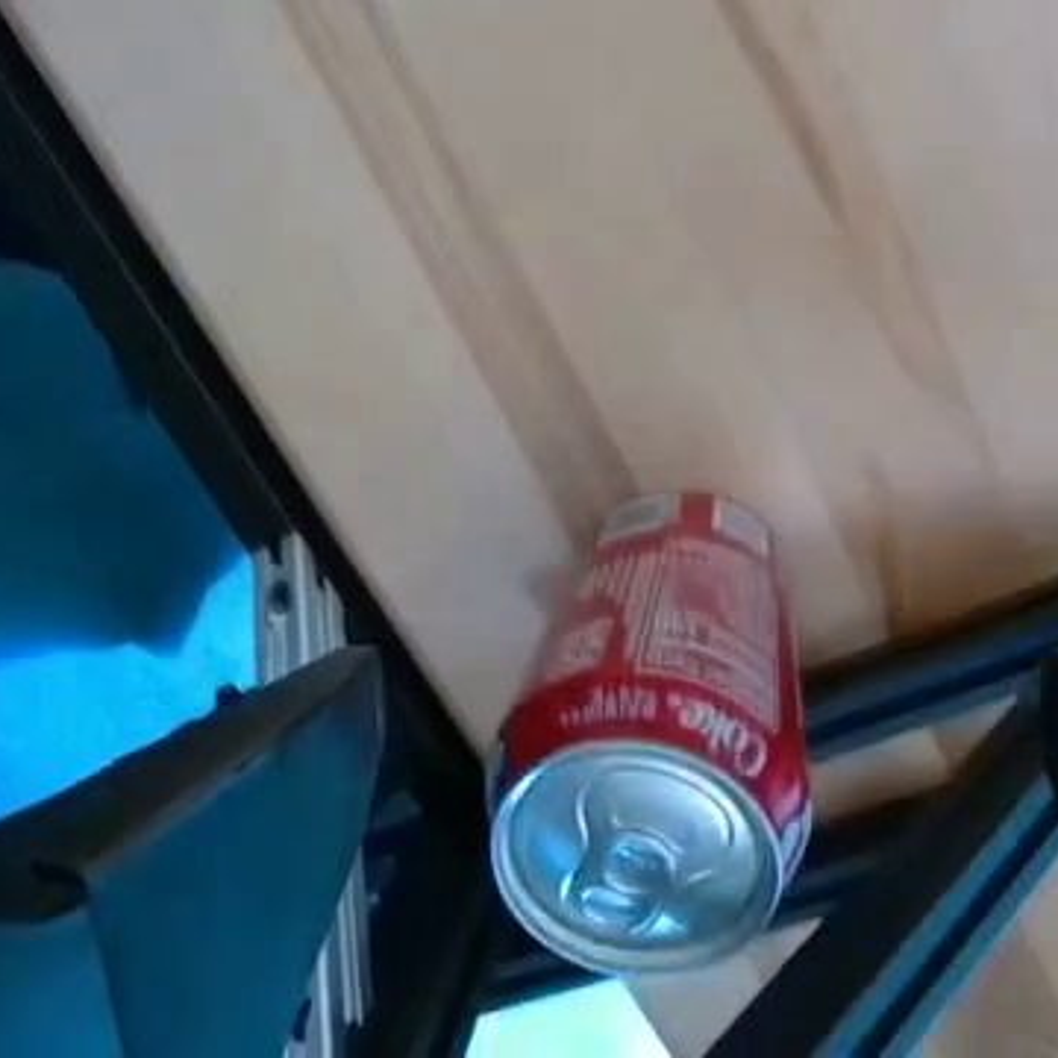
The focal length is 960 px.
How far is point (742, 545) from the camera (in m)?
0.242
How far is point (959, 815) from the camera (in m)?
0.197
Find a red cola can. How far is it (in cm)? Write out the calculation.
Pixel: (650, 777)
Edge pixels: (501, 733), (800, 733)
Size in the image = 800 - 501 = 299 px
Actual size: about 6.2 cm
Distance from the camera = focal length * actual size / size in the image = 960 * 6.2 / 299 = 19.9 cm
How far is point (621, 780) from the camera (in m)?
0.183
